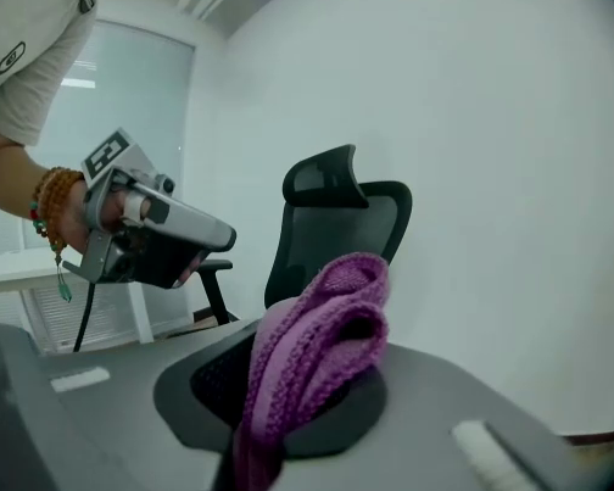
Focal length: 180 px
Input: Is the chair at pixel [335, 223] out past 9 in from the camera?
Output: Yes.
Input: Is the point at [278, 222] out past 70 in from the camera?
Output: No.
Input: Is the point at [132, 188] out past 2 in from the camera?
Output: Yes.
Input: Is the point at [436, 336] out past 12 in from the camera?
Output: Yes.
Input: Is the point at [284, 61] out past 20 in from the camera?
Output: Yes.
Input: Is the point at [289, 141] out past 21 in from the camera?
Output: Yes.
